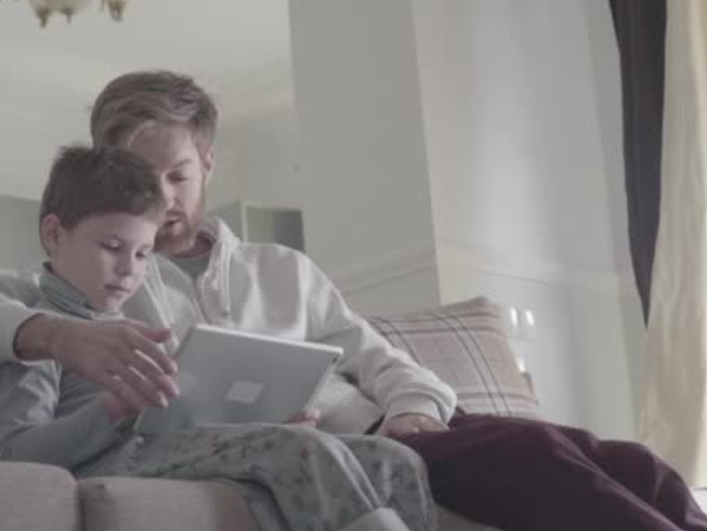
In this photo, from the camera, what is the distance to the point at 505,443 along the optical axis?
3.85 ft

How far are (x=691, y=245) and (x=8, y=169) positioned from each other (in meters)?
3.42

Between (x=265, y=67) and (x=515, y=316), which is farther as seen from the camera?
(x=265, y=67)

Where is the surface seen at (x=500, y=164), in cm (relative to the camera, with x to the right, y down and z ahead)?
(39, -27, 335)

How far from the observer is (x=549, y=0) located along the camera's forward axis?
3.61 meters

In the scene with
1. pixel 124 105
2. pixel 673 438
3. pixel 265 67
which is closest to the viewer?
pixel 124 105

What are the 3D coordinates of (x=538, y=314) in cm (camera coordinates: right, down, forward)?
(48, 13, 331)

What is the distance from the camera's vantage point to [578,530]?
1124 mm

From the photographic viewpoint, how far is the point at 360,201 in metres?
3.35

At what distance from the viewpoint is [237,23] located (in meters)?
4.96

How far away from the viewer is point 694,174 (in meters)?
3.11

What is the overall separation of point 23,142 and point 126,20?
105 centimetres

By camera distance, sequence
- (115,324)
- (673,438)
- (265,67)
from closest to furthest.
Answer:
(115,324) → (673,438) → (265,67)

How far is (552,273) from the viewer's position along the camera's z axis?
3.36 m

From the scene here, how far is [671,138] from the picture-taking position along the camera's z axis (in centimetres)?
319

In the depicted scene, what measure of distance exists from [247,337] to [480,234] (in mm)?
2037

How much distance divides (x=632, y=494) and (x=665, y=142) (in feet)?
7.16

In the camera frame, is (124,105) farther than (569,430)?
Yes

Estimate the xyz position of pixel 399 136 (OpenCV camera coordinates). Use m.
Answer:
(0.12, -0.34, 3.26)

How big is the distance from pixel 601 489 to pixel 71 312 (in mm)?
632

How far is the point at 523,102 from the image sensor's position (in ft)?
11.4

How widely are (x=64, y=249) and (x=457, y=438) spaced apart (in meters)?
0.52
